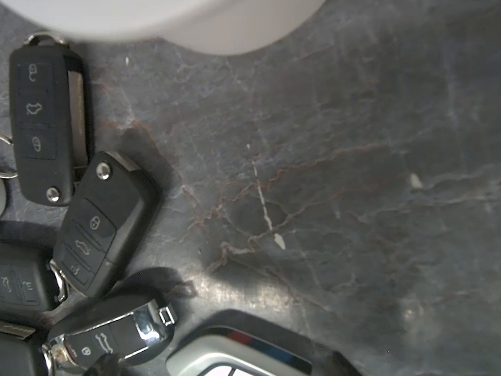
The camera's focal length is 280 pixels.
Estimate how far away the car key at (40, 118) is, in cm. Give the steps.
Physical size ≈ 3.3 cm
Edges: (10, 120), (84, 117)
Apparent size = √((84 - 10)² + (120 - 117)²) = 74 px
Distance = focal length × physical size / apparent size = 280 × 3.3 / 74 = 12.5 cm
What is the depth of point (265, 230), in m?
0.111
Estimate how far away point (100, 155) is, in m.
0.112
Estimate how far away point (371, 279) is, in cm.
10.0
